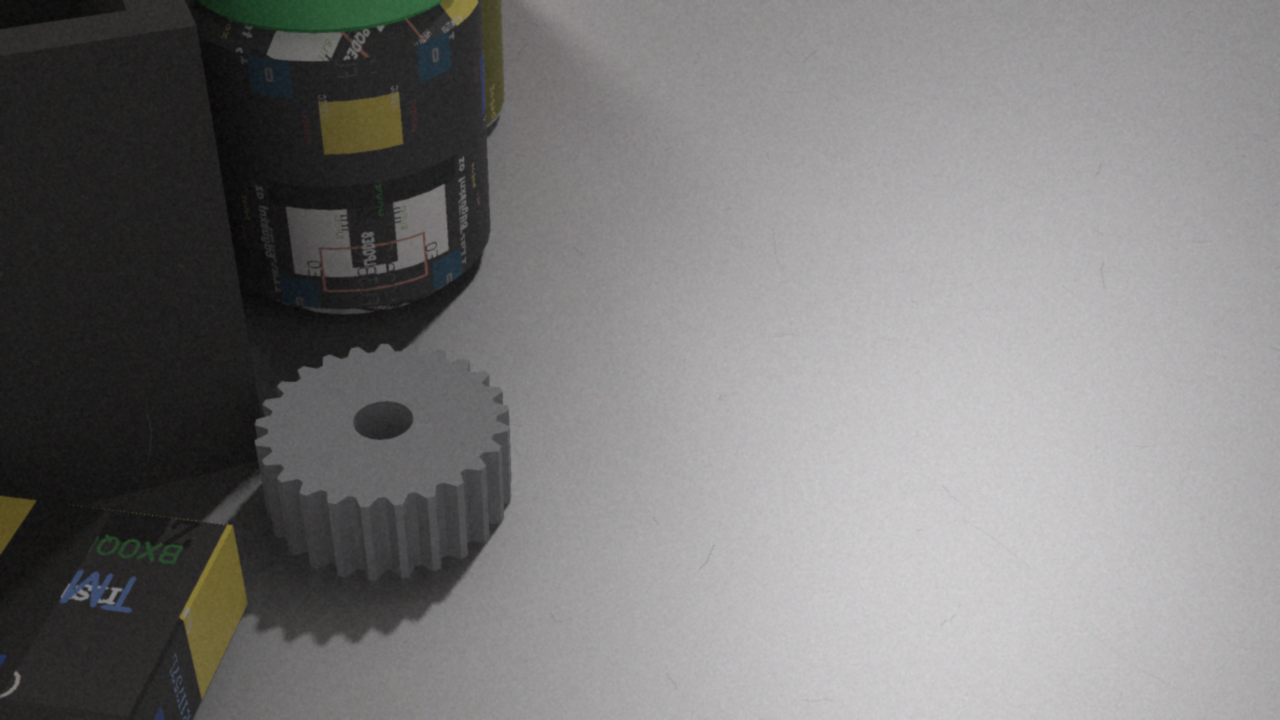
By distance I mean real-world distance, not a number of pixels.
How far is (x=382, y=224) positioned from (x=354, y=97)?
0.130 feet

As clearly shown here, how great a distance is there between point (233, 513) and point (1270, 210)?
0.34 metres

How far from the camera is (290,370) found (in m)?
0.42

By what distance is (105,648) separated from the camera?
0.31m

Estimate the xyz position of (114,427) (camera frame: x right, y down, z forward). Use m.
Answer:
(-0.126, 0.016, 0.369)

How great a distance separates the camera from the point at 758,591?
36.2 cm

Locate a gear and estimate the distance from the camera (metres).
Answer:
[387, 482], 0.353 metres

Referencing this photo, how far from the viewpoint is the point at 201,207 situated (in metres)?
0.34

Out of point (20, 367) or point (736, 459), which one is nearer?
point (20, 367)

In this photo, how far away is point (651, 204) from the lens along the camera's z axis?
1.620 feet

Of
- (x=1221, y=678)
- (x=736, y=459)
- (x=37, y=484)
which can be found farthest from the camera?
(x=736, y=459)

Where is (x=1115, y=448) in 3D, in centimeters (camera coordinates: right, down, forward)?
(12.5, 2.3, 40.5)

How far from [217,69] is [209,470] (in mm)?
103

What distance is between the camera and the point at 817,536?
14.82 inches

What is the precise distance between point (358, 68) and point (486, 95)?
4.96 inches

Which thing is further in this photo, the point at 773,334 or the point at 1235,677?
the point at 773,334

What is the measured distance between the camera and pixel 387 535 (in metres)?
0.36

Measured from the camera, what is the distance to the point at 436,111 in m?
0.41
